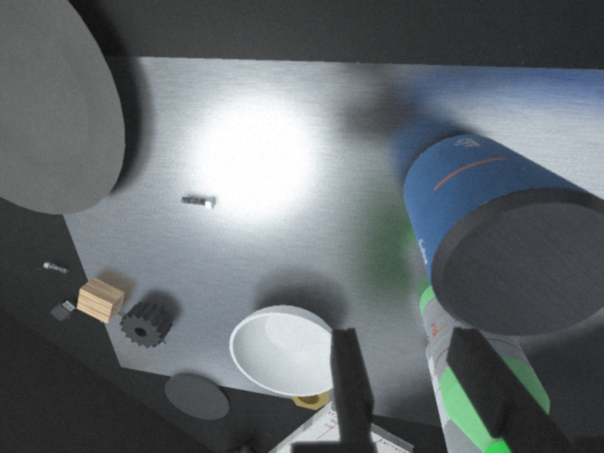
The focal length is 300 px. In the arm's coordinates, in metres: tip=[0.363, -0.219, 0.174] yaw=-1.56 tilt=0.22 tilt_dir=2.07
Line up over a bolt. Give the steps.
Bolt: at (199, 201)
Where the gripper would land: (377, 176)
Gap right in the image: about -0.144 m
Gap up in the image: about -0.029 m
Image right, in the arm's axes = (cos(yaw), sin(yaw)) = (cos(-1.56), sin(-1.56)) = (0.011, -1.000)
Image up, in the arm's axes = (-sin(yaw), cos(yaw)) = (1.000, 0.011)
Move = gap right * image right + gap up * image up = -0.144 * (0.011, -1.000) + (-0.029) * (1.000, 0.011) = (-0.031, 0.144) m
Goal = tip + move = (0.363, -0.219) + (-0.031, 0.144) = (0.332, -0.075) m
Distance to move = sqrt((-0.031)^2 + 0.144^2) = 0.147 m
Lined up to begin with (within 0.02 m)? 0.147 >= 0.02, so no
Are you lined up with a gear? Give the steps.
Gear: at (147, 321)
Where the gripper would land: (377, 176)
Gap right in the image: about -0.216 m
Gap up in the image: about -0.164 m
Image right, in the arm's axes = (cos(yaw), sin(yaw)) = (cos(-1.56), sin(-1.56)) = (0.011, -1.000)
Image up, in the arm's axes = (-sin(yaw), cos(yaw)) = (1.000, 0.011)
Move = gap right * image right + gap up * image up = -0.216 * (0.011, -1.000) + (-0.164) * (1.000, 0.011) = (-0.166, 0.214) m
Goal = tip + move = (0.363, -0.219) + (-0.166, 0.214) = (0.197, -0.005) m
Distance to move = sqrt((-0.166)^2 + 0.214^2) = 0.271 m
Lined up (within 0.02 m)? 0.271 >= 0.02, so no
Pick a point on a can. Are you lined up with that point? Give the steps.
Can: at (505, 238)
Where the gripper would land: (377, 176)
Gap right in the image: about 0.042 m
Gap up in the image: about 0.014 m, ignoring height (the point only appears below the landing spot because of the viewpoint)
Image right, in the arm's axes = (cos(yaw), sin(yaw)) = (cos(-1.56), sin(-1.56)) = (0.011, -1.000)
Image up, in the arm's axes = (-sin(yaw), cos(yaw)) = (1.000, 0.011)
Move = gap right * image right + gap up * image up = 0.042 * (0.011, -1.000) + 0.014 * (1.000, 0.011) = (0.014, -0.042) m
Goal = tip + move = (0.363, -0.219) + (0.014, -0.042) = (0.377, -0.261) m
Distance to move = sqrt(0.014^2 + (-0.042)^2) = 0.044 m
Lined up (within 0.02 m)? 0.044 >= 0.02, so no
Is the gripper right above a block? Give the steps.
Block: at (100, 299)
Where the gripper would land: (377, 176)
Gap right in the image: about -0.267 m
Gap up in the image: about -0.145 m
Image right, in the arm's axes = (cos(yaw), sin(yaw)) = (cos(-1.56), sin(-1.56)) = (0.011, -1.000)
Image up, in the arm's axes = (-sin(yaw), cos(yaw)) = (1.000, 0.011)
Move = gap right * image right + gap up * image up = -0.267 * (0.011, -1.000) + (-0.145) * (1.000, 0.011) = (-0.148, 0.265) m
Goal = tip + move = (0.363, -0.219) + (-0.148, 0.265) = (0.215, 0.046) m
Distance to move = sqrt((-0.148)^2 + 0.265^2) = 0.304 m
Lined up (within 0.02 m)? 0.304 >= 0.02, so no
